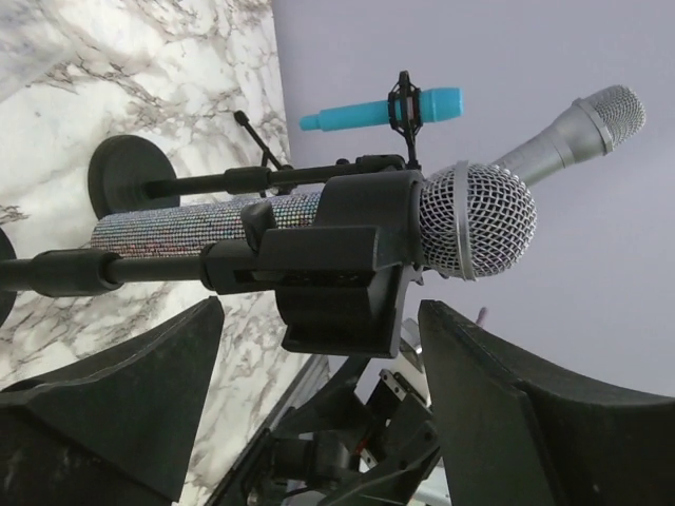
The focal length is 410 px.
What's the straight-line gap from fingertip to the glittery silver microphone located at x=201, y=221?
Approximately 94 millimetres
